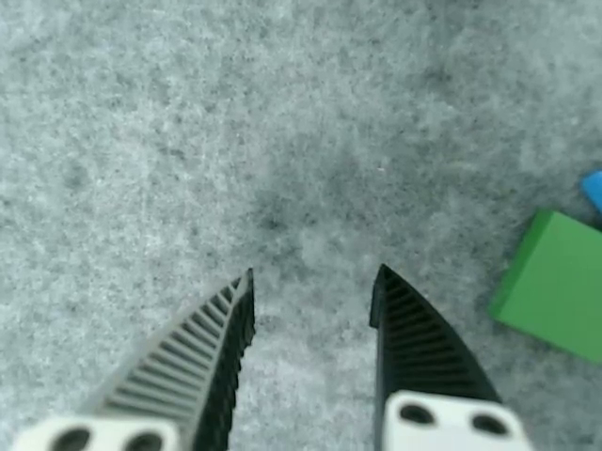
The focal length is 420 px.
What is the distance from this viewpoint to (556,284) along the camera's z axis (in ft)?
0.382

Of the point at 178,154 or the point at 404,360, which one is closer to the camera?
the point at 404,360

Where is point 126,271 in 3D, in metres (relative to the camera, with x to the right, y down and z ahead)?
(-0.052, 0.013, 0.129)

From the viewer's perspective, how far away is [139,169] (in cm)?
12.3

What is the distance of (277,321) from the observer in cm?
13.1

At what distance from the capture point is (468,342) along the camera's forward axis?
0.428 ft

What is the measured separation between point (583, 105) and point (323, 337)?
99mm

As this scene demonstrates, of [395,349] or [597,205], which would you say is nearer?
[395,349]

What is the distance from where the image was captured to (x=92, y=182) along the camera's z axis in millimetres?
124

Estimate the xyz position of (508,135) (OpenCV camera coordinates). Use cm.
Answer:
(5.8, -2.6, 11.9)

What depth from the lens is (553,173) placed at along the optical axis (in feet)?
0.396

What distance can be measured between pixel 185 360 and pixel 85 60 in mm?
87

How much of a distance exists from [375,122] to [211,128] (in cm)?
4.6

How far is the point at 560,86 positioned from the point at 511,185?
0.096 ft

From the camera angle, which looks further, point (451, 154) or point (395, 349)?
point (451, 154)

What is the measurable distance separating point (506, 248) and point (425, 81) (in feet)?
0.176

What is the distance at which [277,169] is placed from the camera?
12.2 cm

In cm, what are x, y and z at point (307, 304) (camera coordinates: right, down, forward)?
(0.2, 2.3, 12.9)

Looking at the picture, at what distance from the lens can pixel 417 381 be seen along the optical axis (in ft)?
0.260

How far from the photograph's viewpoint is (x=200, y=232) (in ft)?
0.413
